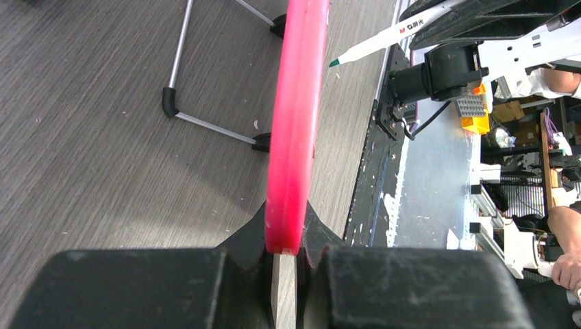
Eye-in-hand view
The along-axis distance from the fingertips to the marker @ x=406, y=27 works out to 3.8 in.
Taken left-right from the claw, the marker @ x=406, y=27 is located 2.9 in to the right.
